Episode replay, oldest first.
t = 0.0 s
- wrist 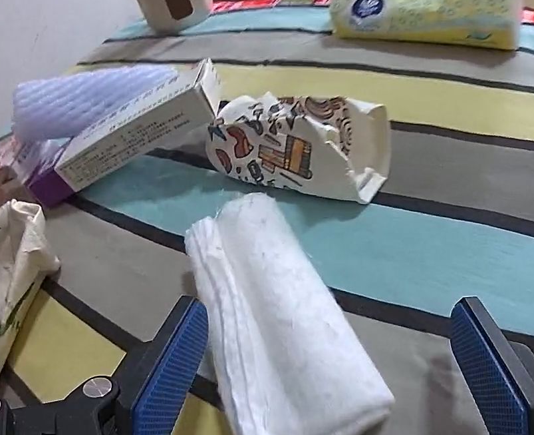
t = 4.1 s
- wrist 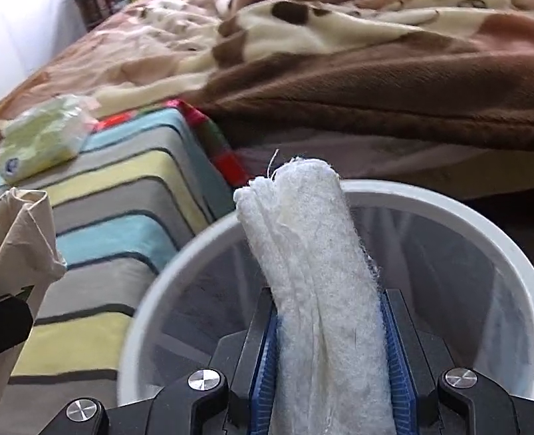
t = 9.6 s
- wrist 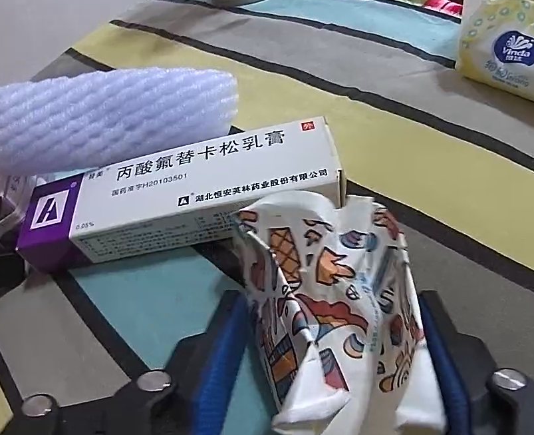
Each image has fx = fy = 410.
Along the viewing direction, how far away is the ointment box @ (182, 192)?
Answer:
About 14.4 cm
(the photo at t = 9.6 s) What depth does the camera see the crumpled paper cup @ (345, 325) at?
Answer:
About 10.0 cm
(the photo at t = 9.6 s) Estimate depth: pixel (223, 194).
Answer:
About 14.0 cm
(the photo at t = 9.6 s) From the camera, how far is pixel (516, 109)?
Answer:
About 15.9 cm
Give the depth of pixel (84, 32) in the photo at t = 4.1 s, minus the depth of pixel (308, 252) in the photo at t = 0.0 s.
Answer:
206.6 cm
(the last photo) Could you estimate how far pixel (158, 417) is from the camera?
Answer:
About 7.4 cm
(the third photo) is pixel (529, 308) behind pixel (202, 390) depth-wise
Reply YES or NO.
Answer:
YES
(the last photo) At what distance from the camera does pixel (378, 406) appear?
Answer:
About 8.6 cm
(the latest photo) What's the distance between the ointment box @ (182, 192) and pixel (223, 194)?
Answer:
About 1.6 cm
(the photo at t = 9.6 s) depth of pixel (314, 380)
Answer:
About 9.1 cm
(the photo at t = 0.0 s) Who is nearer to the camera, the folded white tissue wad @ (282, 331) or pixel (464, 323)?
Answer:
Pixel (464, 323)
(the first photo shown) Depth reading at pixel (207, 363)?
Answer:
About 14.2 cm
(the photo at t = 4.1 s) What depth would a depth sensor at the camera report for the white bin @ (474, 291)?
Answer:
About 23.8 cm
